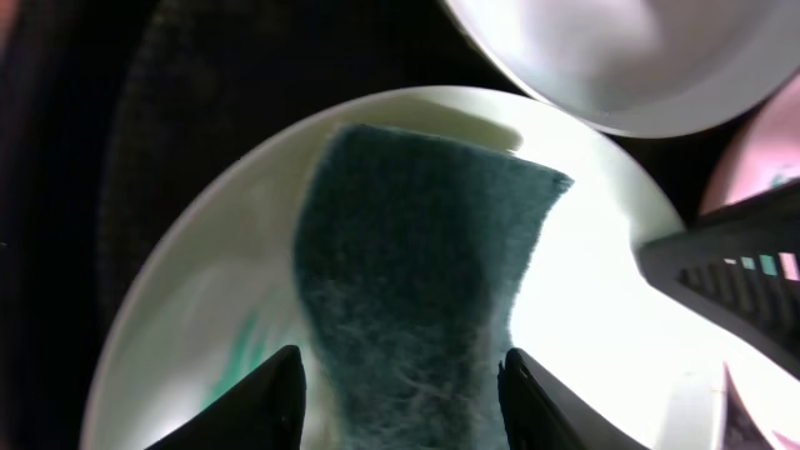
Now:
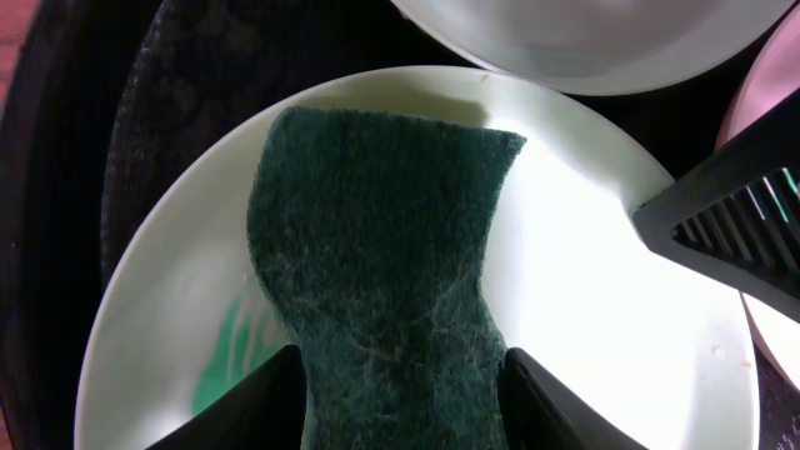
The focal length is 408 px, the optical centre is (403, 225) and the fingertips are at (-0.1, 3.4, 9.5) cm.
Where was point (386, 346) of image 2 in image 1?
[436, 381]
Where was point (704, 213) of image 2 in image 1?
[716, 265]
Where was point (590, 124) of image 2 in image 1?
[620, 164]
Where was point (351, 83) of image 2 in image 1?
[407, 97]
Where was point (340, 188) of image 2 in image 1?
[405, 217]
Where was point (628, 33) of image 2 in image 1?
[651, 73]
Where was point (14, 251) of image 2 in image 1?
[10, 250]
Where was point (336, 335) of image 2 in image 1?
[382, 367]
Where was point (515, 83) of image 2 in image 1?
[560, 116]
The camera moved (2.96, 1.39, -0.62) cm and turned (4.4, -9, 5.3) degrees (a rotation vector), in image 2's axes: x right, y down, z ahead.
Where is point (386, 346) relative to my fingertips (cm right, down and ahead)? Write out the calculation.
In image 1: (436, 381)
Lens distortion: small
Without the rotation = (436, 381) rotated by (-4.4, 9, -5.3) degrees = (521, 416)
Parallax in x = 521 - 386 = 135 px
Pixels from centre = 521 - 403 = 118 px
Depth = (focal length * move right - pixels from centre * move ahead) / parallax = (408 * 2.96 - 118 * (-0.62)) / 135 = (1207.68 - (-73.16)) / 135 = 1280.84 / 135 = 9.5 cm
Right of the camera = (x - centre x) * depth / focal length = (386 - 403) * 9.5 / 408 = -0.4 cm
Down from the camera = (y - centre y) * depth / focal length = (346 - 225) * 9.5 / 408 = 2.8 cm
From the fingertips = (right, down, depth) - fingertips = (-0.4, 2.8, 9.5) - (-0.1, 3.4, 9.5) = (-0.3, -0.6, 0.0) cm
Between the fingers? yes
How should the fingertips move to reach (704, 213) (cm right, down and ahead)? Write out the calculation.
In image 1: (716, 265)
Lens distortion: small
Without the rotation = (716, 265) rotated by (-4.4, 9, -5.3) degrees = (841, 268)
Parallax in x = 841 - 704 = 137 px
Pixels from centre = 841 - 403 = 438 px
Depth = (focal length * move right - pixels from centre * move ahead) / parallax = (408 * 2.96 - 438 * (-0.62)) / 137 = (1207.68 - (-271.56)) / 137 = 1479.24 / 137 = 10.8 cm
Right of the camera = (x - centre x) * depth / focal length = (704 - 403) * 10.8 / 408 = 8.0 cm
Down from the camera = (y - centre y) * depth / focal length = (213 - 225) * 10.8 / 408 = -0.3 cm
From the fingertips = (right, down, depth) - fingertips = (8.0, -0.3, 10.8) - (-0.1, 3.4, 9.5) = (8.1, -3.7, 1.3) cm
Between the fingers? no
